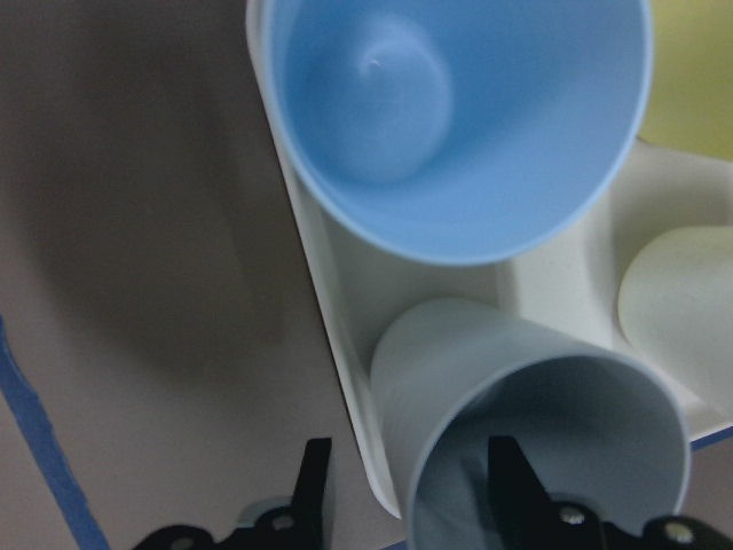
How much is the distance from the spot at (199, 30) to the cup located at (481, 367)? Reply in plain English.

133 mm or so.

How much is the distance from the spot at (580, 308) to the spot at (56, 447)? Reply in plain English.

206 mm or so.

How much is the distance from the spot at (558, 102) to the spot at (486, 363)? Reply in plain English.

69 mm or so.

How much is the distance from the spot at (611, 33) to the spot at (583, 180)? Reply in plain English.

32 mm or so.

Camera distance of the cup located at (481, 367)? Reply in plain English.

Looks like 140 mm.

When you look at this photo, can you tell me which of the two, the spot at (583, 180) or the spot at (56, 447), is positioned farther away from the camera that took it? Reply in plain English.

Farther: the spot at (56, 447)

